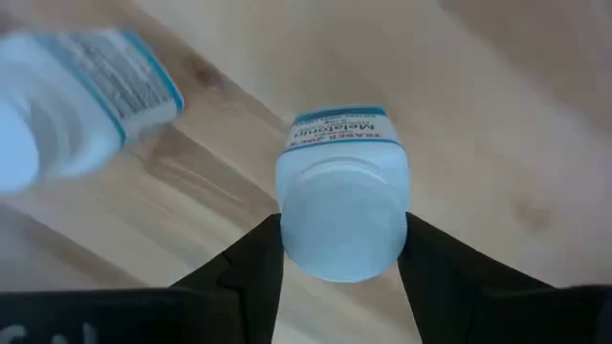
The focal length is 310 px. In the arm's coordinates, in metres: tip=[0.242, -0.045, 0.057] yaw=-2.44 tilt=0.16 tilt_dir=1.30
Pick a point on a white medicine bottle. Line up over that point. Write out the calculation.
White medicine bottle: pixel (343, 215)
Going straight down, the gripper lands at: (337, 228)
Offset right in the picture ≈ 0.002 m
Offset up in the picture ≈ 0.017 m
Picture right, in the arm's axes = (cos(yaw), sin(yaw)) = (cos(-2.44), sin(-2.44)) = (-0.764, -0.645)
Picture up, in the arm's axes = (-sin(yaw), cos(yaw)) = (0.645, -0.764)
Move = offset right * picture right + offset up * picture up = 0.002 * (-0.764, -0.645) + 0.017 * (0.645, -0.764) = (0.009, -0.014) m
Goal = tip + move = (0.242, -0.045) + (0.009, -0.014) = (0.251, -0.059) m
Length of the move = sqrt(0.009^2 + (-0.014)^2) = 0.017 m
Lined up before the move (within 0.02 m)? 0.017 < 0.02, so yes
